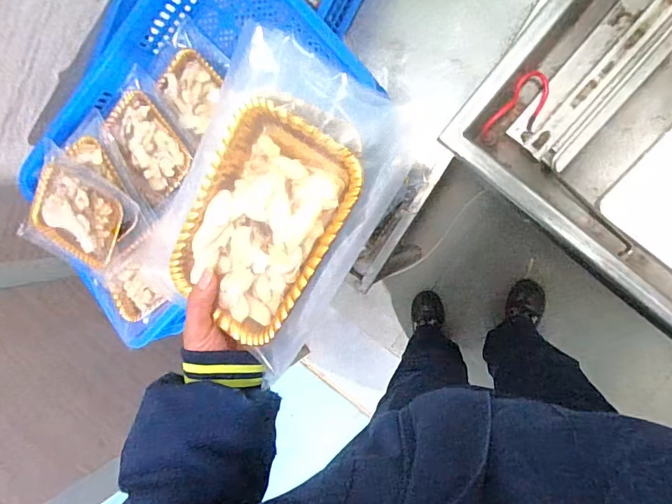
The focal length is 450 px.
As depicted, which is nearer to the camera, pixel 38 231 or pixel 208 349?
pixel 208 349

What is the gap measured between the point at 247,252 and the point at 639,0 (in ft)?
1.368

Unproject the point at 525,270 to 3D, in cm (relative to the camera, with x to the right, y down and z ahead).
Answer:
(50.1, 4.9, 116.5)

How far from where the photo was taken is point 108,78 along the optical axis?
0.804m

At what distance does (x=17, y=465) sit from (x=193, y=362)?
566 millimetres

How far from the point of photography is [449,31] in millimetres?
773

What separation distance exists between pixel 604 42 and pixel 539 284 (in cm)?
84.6

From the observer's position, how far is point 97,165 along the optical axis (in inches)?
29.45

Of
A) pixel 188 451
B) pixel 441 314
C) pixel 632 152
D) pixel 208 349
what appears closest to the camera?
pixel 188 451

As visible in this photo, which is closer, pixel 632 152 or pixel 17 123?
pixel 632 152

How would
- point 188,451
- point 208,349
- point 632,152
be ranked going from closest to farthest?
point 188,451 < point 208,349 < point 632,152

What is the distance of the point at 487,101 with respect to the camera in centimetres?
40.5

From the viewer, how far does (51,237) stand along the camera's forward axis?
75.7 cm

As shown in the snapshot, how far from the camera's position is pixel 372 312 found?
129.8 cm

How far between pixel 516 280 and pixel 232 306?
0.969 meters

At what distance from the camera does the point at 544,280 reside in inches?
45.91

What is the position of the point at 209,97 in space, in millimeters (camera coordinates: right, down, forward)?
(-222, -272, 794)

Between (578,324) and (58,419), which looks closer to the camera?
(58,419)

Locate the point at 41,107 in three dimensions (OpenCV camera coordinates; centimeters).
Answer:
(-56.9, -27.9, 87.9)

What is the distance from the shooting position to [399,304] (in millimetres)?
1291

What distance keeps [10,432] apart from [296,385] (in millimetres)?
816

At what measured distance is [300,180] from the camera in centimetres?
35.7

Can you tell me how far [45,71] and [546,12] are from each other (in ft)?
2.839
